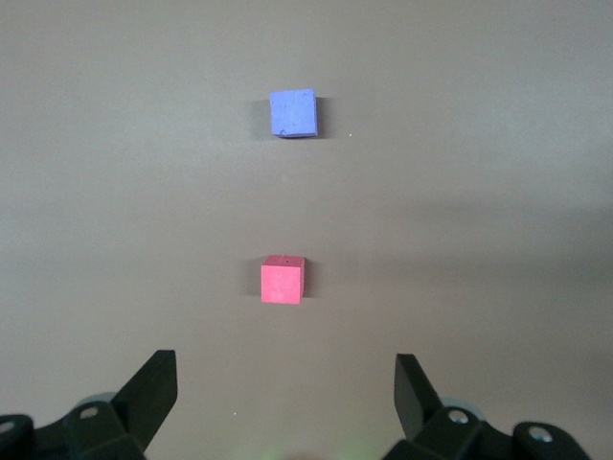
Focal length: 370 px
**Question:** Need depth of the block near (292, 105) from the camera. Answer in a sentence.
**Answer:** The block near (292, 105) lies at roughly 0.511 meters from the camera.

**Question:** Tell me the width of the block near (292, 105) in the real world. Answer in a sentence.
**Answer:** The block near (292, 105) is roughly 0.061 meters across.

